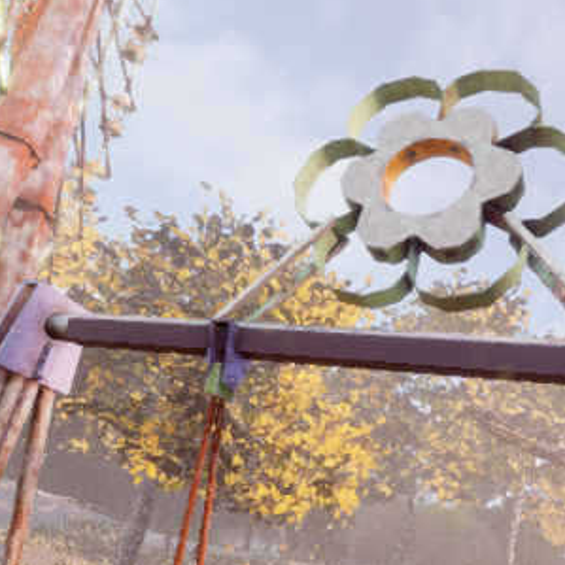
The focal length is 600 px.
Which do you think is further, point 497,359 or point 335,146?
point 335,146

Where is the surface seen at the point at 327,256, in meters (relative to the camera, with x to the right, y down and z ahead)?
(0.21, -0.10, 2.62)

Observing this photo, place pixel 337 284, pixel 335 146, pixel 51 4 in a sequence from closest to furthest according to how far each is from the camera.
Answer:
pixel 335 146 → pixel 51 4 → pixel 337 284

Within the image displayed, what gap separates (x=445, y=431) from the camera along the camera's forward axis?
63.3 m

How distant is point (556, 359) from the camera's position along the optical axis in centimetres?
184

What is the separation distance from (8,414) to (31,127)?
19.9m

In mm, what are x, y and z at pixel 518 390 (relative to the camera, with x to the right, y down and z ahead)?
(26807, 12216, 64336)

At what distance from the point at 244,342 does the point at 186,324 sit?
0.30 meters

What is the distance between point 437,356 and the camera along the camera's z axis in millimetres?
2038

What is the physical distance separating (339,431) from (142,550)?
57.9 meters

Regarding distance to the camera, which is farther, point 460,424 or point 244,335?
point 460,424

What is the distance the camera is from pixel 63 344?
306cm

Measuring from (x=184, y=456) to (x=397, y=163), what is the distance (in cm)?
2553

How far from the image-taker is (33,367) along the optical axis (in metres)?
2.92

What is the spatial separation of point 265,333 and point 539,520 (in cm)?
7353

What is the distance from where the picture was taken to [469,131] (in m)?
2.47

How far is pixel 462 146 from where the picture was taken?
2.46 meters

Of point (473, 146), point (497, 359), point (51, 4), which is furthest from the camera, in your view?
point (51, 4)

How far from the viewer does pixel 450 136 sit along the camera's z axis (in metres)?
2.50

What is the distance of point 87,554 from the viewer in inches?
2604

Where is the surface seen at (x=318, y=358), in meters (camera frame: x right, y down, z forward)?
(0.15, 0.29, 2.27)

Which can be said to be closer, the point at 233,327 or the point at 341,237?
the point at 233,327

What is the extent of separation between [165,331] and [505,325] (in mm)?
75581
